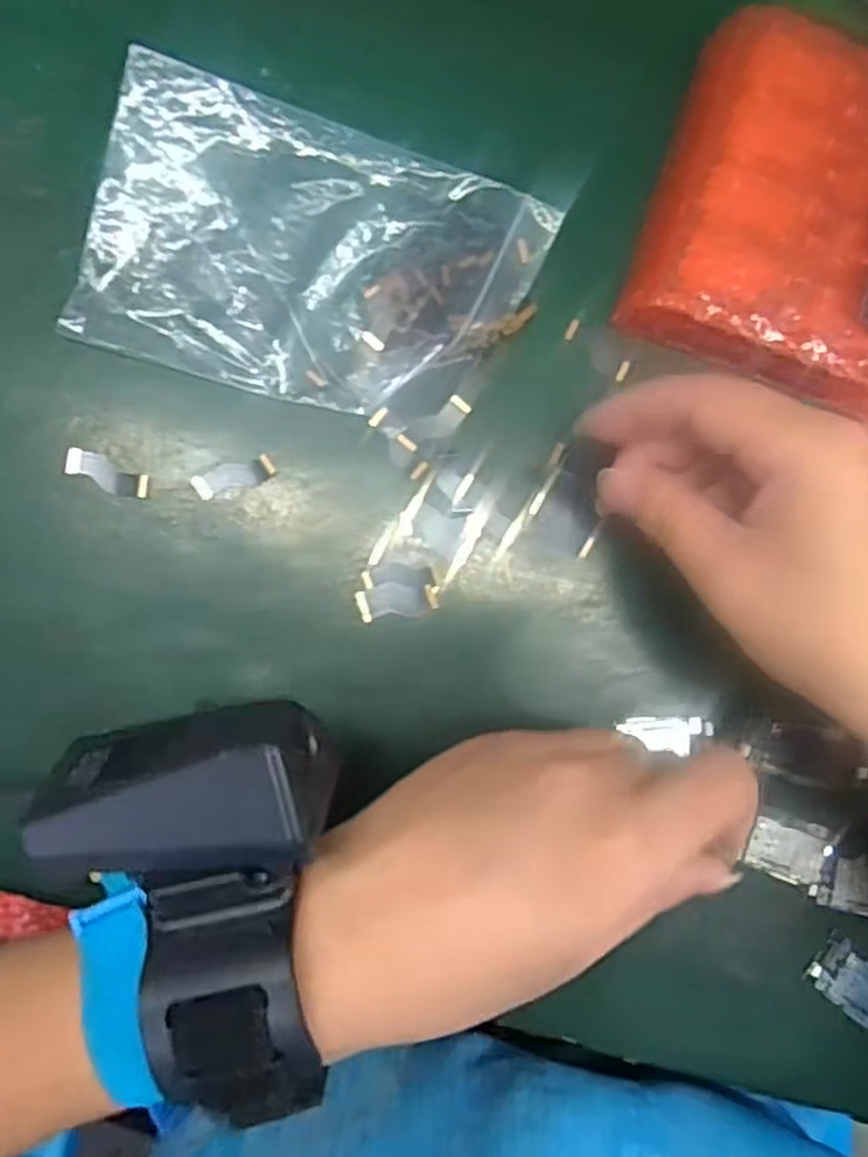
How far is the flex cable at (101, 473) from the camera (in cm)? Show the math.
Endpoints: (65, 456), (149, 495)
True span ≈ 3.1 cm
Span in the image = √((149 - 65)² + (495 - 456)²) = 93 px
Focal length ≈ 800 px
Depth = focal length · true span / span in the image = 800 · 3.1 / 93 = 26.7 cm
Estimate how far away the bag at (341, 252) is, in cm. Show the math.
Endpoints: (104, 156), (517, 313)
True span ≈ 15.0 cm
Span in the image = √((517 - 104)² + (313 - 156)²) = 442 px
Depth = focal length · true span / span in the image = 800 · 15.0 / 442 = 27.1 cm
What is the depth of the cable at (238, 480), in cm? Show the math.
Endpoints: (194, 492), (272, 462)
True span ≈ 2.9 cm
Span in the image = √((272 - 194)² + (492 - 462)²) = 84 px
Depth = focal length · true span / span in the image = 800 · 2.9 / 84 = 27.6 cm
